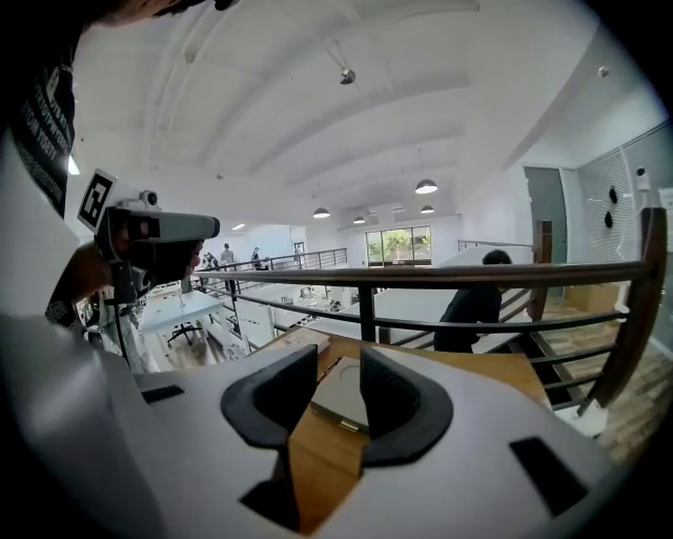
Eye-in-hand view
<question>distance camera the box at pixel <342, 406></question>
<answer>28.9cm</answer>
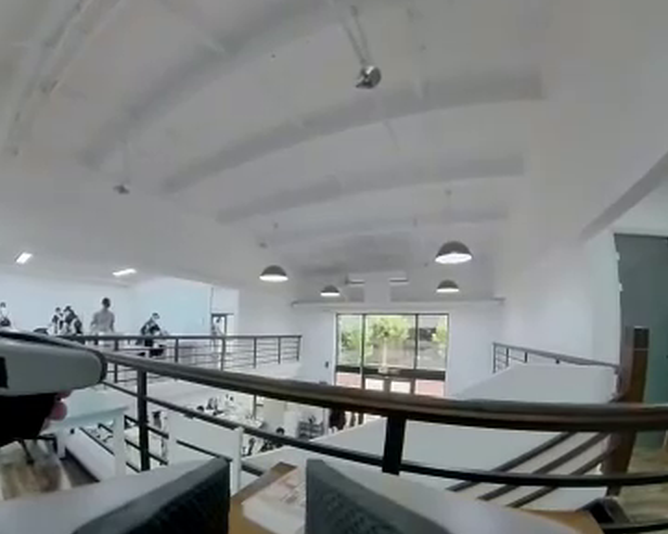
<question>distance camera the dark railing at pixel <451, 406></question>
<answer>77.4cm</answer>
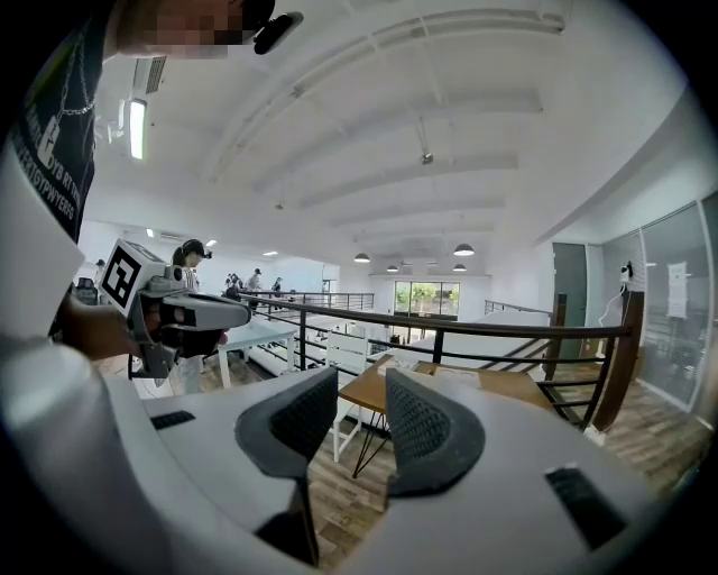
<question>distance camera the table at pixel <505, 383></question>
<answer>70.1cm</answer>
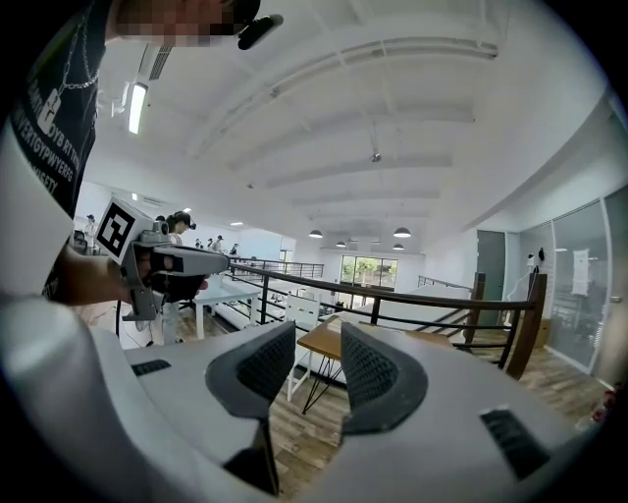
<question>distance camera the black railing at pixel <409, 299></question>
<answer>112.4cm</answer>
